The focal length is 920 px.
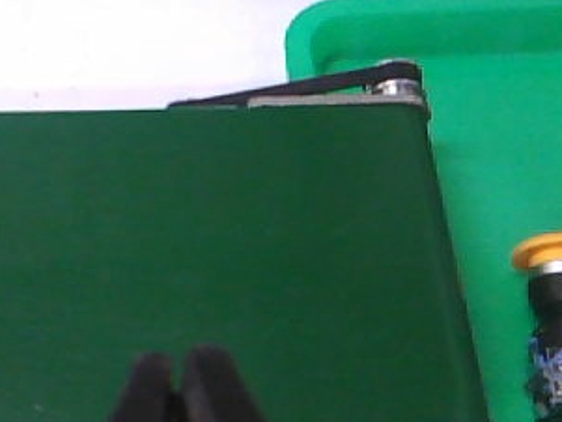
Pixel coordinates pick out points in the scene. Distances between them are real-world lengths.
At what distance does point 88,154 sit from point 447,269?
0.15 meters

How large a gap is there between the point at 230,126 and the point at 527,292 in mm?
161

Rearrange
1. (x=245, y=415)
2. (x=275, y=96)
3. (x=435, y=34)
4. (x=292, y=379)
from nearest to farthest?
(x=245, y=415) → (x=292, y=379) → (x=275, y=96) → (x=435, y=34)

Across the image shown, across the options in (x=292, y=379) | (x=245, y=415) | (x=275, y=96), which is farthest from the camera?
(x=275, y=96)

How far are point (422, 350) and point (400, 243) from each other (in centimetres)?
4.5

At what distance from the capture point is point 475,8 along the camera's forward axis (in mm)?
498

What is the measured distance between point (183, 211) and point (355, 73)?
0.11m

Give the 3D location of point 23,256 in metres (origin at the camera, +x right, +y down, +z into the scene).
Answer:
(-0.102, 0.018, 0.356)

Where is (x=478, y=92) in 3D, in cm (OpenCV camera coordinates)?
(10.5, -6.4, 50.8)

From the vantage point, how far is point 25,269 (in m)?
0.35

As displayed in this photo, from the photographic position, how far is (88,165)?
381mm

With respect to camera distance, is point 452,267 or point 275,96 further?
point 275,96

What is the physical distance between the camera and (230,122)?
0.40 m

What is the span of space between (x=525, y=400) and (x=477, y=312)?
44mm

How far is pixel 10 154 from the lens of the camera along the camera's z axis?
381mm

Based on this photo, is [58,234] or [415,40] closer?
[58,234]

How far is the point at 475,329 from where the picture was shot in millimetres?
432

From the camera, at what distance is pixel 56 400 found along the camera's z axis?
32.7cm

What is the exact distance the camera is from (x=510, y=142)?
49.2cm

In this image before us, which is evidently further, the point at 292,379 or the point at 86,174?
the point at 86,174

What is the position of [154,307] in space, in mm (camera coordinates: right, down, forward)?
(-48, 37, 349)

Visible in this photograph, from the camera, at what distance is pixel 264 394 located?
33.5cm

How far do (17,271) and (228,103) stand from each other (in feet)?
0.41
